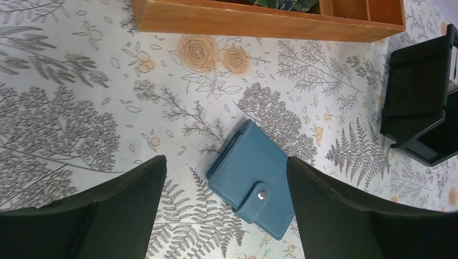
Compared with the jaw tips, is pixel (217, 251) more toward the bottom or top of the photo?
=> Pixel (217, 251) is closer to the bottom edge than the jaw tips.
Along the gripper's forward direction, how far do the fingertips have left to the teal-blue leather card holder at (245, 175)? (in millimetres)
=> In the pointing direction, the distance still to close between the jaws and the teal-blue leather card holder at (245, 175) is 27 mm.
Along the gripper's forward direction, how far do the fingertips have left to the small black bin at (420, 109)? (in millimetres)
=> In the pointing direction, the distance still to close between the jaws and the small black bin at (420, 109) is 147 mm.
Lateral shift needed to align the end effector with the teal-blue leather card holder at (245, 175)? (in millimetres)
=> The left/right displacement of the teal-blue leather card holder at (245, 175) relative to the tool tip is 17 mm to the right.
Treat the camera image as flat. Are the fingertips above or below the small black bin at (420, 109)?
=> In the camera image, the fingertips are below the small black bin at (420, 109).
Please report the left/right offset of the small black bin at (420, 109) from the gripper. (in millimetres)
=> The side offset from the fingertips to the small black bin at (420, 109) works out to 266 mm to the right.
